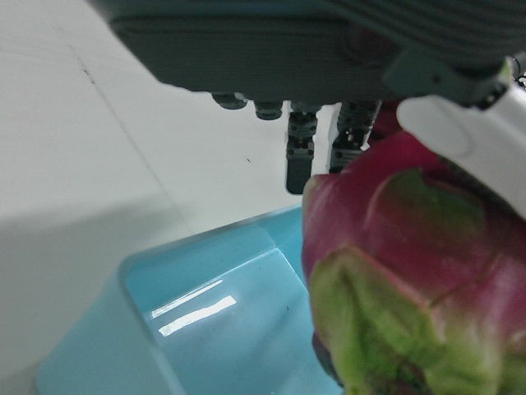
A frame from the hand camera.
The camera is 23.2 centimetres above the table.
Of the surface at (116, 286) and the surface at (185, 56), the surface at (116, 286) is lower.
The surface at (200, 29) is 20.7 centimetres above the table.
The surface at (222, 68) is 20.3 centimetres above the table.
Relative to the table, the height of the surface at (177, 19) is 20.5 centimetres.
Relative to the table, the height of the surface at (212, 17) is 21.1 centimetres.
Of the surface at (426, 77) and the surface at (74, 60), the surface at (74, 60) is lower.
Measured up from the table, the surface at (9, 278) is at 0.0 centimetres.
